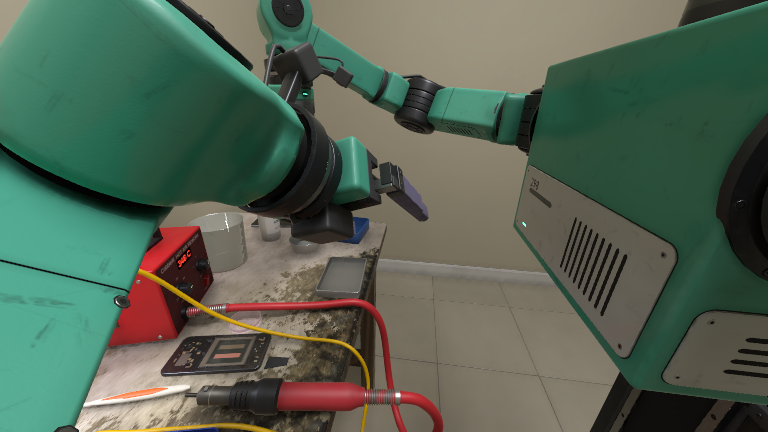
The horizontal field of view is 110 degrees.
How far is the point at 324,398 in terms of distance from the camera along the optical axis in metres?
0.334

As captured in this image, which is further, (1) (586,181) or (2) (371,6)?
(2) (371,6)

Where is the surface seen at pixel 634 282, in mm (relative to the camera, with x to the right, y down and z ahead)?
(159, 42, 173)

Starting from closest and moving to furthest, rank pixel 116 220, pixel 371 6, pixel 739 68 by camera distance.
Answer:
pixel 116 220 → pixel 739 68 → pixel 371 6

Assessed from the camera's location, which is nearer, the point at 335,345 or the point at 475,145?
the point at 335,345

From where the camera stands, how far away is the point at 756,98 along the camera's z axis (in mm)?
117

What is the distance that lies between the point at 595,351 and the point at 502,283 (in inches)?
23.59

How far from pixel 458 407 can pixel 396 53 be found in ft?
5.537

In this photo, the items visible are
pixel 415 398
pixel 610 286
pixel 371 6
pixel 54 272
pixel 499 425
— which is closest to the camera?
pixel 54 272

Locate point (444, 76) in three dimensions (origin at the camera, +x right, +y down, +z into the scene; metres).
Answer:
(0.324, -0.748, 1.456)

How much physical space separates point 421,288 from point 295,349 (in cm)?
143.8

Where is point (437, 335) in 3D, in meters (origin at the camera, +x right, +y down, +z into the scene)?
(0.282, 0.629, 1.430)

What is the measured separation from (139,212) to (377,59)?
1.603 metres

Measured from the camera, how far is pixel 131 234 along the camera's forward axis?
0.306 ft

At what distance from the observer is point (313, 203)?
165mm

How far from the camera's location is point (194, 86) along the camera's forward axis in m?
0.087

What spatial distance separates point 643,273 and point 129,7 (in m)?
0.263

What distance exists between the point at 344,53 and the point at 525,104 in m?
0.307

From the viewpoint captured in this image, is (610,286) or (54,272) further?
(610,286)

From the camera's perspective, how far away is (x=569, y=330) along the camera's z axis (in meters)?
1.480

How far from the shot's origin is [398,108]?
1.745 ft

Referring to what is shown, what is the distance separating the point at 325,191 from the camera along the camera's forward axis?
16.5 cm

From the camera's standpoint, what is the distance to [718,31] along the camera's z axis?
5.28 inches
